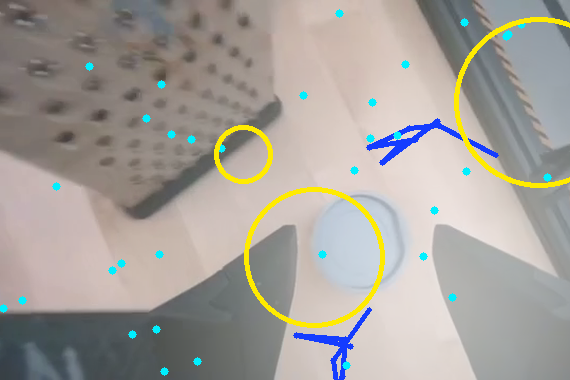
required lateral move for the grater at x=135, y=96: left
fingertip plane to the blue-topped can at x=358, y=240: 10.7 centimetres
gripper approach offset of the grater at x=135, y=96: 4.4 centimetres
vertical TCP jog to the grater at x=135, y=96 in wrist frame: up: 4.3 centimetres
